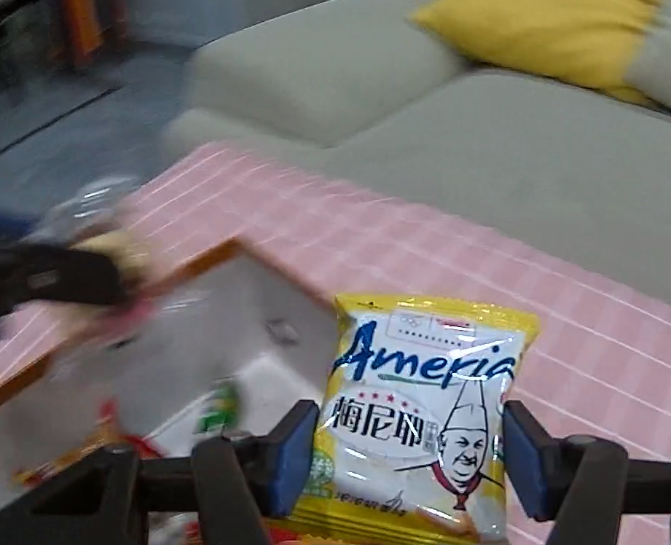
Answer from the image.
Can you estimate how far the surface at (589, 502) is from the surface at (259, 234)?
47cm

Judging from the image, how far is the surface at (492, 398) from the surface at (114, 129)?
187cm

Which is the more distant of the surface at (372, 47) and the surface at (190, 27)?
the surface at (190, 27)

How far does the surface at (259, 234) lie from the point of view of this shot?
52cm

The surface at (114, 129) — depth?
173cm

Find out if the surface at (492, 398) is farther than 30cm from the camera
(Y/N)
N

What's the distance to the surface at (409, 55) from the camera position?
81cm

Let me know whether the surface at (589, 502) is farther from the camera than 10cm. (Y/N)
N

